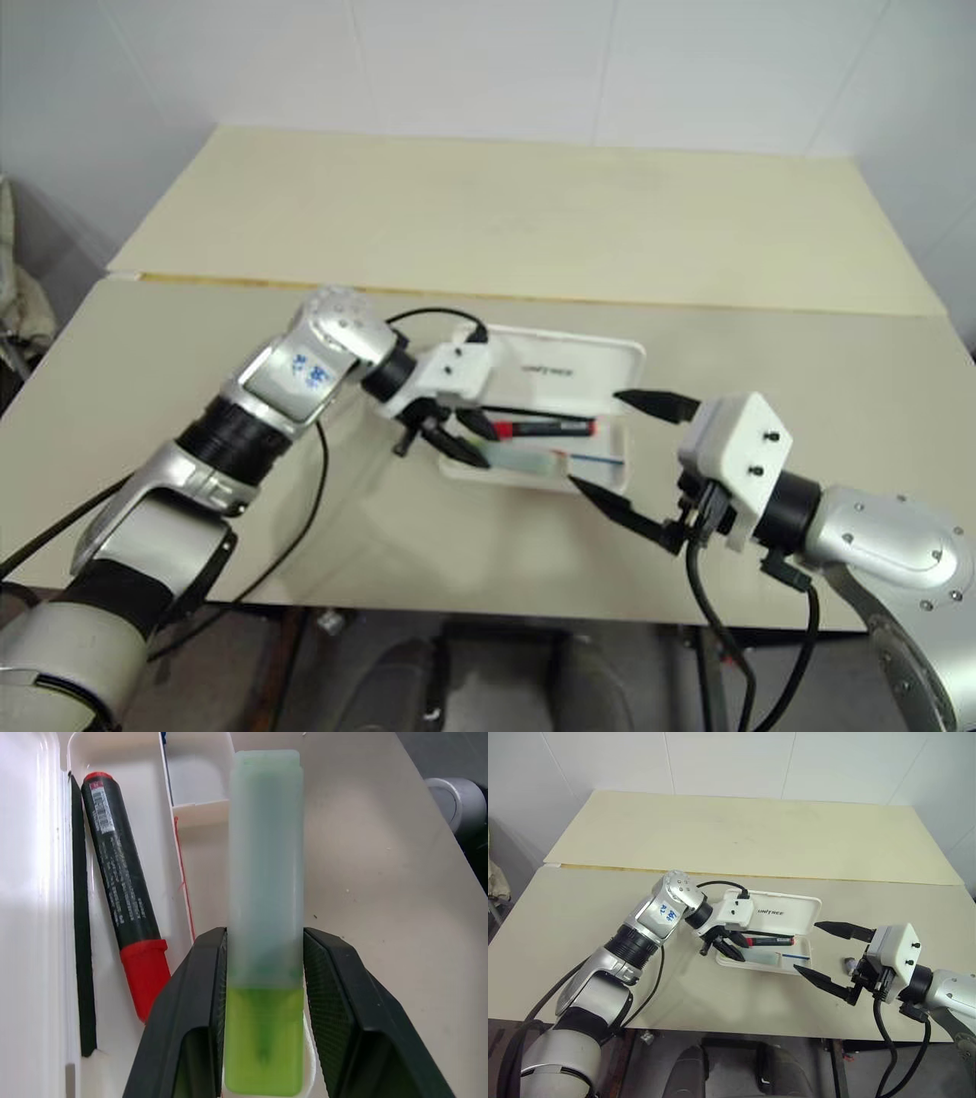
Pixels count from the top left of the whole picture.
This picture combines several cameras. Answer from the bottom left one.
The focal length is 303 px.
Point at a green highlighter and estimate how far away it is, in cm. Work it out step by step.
Location: (266, 923)
Edges: (230, 921), (302, 923)
Size in the image = √((302 - 230)² + (923 - 921)²) = 72 px
Actual size ≈ 2.4 cm
Depth = focal length · actual size / size in the image = 303 · 2.4 / 72 = 10.1 cm
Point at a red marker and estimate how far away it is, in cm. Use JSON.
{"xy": [122, 884], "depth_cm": 12.8}
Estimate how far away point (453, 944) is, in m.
0.142
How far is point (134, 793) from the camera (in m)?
0.157
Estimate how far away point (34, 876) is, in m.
0.122
